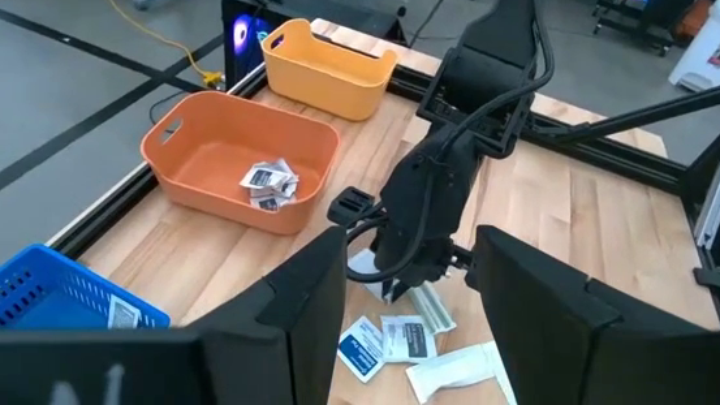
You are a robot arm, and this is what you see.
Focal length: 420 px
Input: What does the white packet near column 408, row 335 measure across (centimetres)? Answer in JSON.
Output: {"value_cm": 5.3}
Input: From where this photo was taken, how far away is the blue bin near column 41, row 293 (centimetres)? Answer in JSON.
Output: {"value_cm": 38.7}
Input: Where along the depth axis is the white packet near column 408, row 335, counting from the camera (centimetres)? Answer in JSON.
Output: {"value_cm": 43.7}
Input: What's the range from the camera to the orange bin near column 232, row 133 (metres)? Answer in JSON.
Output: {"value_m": 0.568}
